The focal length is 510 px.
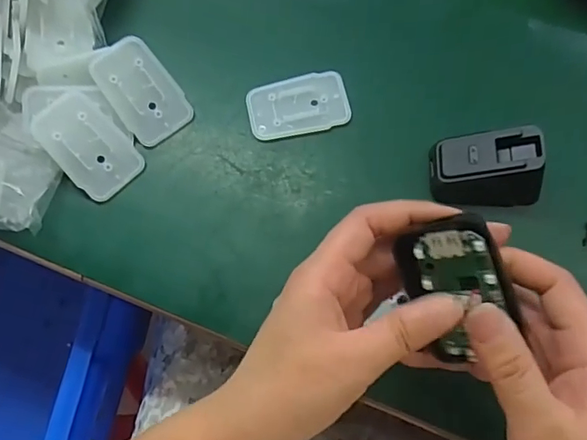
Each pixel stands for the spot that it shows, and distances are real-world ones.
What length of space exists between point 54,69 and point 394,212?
25.7cm

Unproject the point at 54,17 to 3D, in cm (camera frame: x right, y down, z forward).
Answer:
(-16.5, -14.0, 35.0)

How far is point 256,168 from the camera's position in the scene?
0.347m

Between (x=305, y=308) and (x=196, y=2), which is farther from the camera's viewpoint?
(x=196, y=2)

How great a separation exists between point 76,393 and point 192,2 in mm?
343

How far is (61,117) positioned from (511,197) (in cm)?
30.0

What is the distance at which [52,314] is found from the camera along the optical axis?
0.575 m

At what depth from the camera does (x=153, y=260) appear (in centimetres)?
33.3

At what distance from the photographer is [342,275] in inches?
8.81

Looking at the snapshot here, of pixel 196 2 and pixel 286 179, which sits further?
pixel 196 2

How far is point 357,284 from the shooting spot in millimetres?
235

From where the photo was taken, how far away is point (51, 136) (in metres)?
0.333

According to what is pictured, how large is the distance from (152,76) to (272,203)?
12.2cm

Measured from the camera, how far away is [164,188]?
1.134 ft

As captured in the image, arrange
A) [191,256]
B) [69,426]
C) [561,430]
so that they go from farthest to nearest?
1. [69,426]
2. [191,256]
3. [561,430]

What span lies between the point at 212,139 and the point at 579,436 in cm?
27.1

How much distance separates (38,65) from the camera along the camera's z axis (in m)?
0.342

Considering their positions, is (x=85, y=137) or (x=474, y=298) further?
(x=85, y=137)

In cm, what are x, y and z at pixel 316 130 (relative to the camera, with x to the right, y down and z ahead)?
(1.6, -6.2, 35.1)

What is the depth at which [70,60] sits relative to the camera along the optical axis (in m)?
0.350

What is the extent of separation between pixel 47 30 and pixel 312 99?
18.8 centimetres

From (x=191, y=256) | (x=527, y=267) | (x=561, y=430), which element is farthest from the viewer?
(x=191, y=256)

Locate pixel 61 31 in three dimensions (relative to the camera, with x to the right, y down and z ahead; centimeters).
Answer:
(-16.0, -13.0, 35.1)
